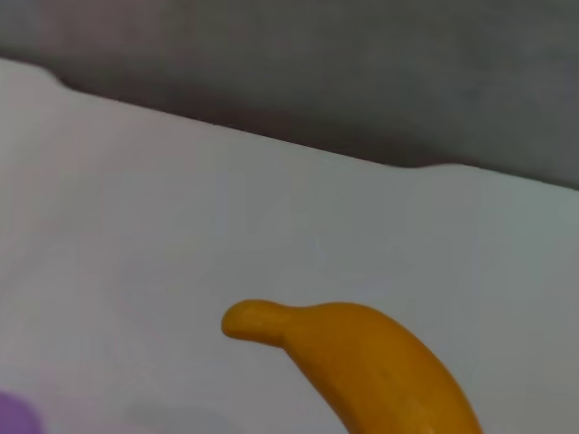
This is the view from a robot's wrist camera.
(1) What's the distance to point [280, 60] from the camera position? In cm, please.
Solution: 46.7 cm
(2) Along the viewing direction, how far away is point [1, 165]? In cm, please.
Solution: 48.2 cm
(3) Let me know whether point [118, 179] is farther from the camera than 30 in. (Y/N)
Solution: N
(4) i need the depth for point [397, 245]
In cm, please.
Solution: 42.8 cm
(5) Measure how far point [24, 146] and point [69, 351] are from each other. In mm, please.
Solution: 210 mm
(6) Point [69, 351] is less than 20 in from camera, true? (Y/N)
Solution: Y
